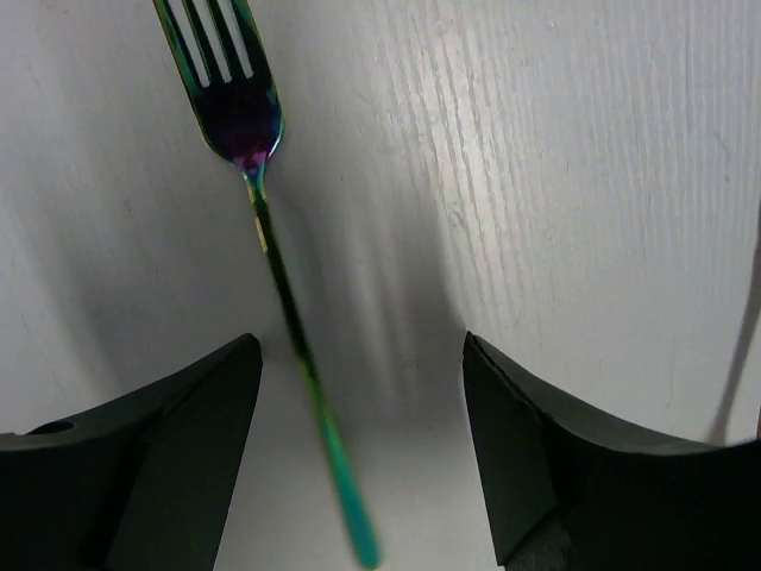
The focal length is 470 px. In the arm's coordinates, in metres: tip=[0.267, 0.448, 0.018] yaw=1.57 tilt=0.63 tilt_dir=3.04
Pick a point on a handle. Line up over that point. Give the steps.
Handle: at (291, 321)
Where the gripper would land: (360, 341)
Error right in the picture: about -0.022 m
Error up in the picture: about 0.007 m
Picture right, in the arm's axes = (cos(yaw), sin(yaw)) = (cos(1.57), sin(1.57)) = (0.001, 1.000)
Picture up, in the arm's axes = (-sin(yaw), cos(yaw)) = (-1.000, 0.001)
Move = error right * picture right + error up * picture up = -0.022 * (0.001, 1.000) + 0.007 * (-1.000, 0.001) = (-0.007, -0.022) m
Target = tip + move = (0.267, 0.448) + (-0.007, -0.022) = (0.260, 0.426) m
Distance to move = sqrt((-0.007)^2 + (-0.022)^2) = 0.023 m
Lined up before the move (within 0.02 m)? 0.023 >= 0.02, so no
